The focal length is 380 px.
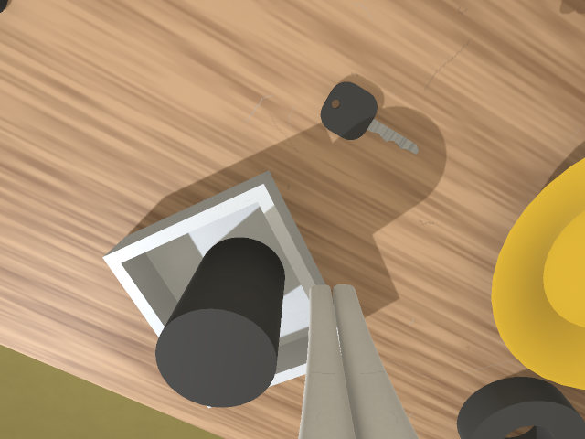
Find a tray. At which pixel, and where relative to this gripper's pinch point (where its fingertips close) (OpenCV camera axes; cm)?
(182, 256), offset (-7.3, -0.2, 9.4)

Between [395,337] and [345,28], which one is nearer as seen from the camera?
[345,28]

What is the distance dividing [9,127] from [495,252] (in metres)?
0.262

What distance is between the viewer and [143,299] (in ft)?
0.644

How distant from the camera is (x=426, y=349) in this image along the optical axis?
233 mm

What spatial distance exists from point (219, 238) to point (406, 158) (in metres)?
0.106

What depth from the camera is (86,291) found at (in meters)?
0.226

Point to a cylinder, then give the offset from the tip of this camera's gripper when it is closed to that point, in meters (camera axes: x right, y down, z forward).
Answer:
(226, 326), offset (-0.037, 0.019, 0.028)

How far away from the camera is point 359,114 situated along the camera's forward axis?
18.3 centimetres

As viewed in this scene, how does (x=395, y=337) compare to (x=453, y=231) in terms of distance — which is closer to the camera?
(x=453, y=231)

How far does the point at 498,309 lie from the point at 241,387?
0.139m

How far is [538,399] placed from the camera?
0.727 feet

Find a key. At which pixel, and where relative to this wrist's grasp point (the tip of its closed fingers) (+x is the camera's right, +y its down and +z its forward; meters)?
(357,116), offset (0.019, -0.071, 0.065)

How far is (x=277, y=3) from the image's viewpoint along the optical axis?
17.1 centimetres

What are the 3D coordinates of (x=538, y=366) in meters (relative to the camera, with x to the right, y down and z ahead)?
(0.138, 0.082, 0.216)

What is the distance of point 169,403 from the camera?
0.835ft

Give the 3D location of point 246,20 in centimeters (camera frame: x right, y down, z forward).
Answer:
(-2.1, -9.0, 17.4)

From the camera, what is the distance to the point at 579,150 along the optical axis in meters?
0.189

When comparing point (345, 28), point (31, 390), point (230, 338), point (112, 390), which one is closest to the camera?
point (230, 338)

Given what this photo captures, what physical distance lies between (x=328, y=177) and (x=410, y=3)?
0.282 ft
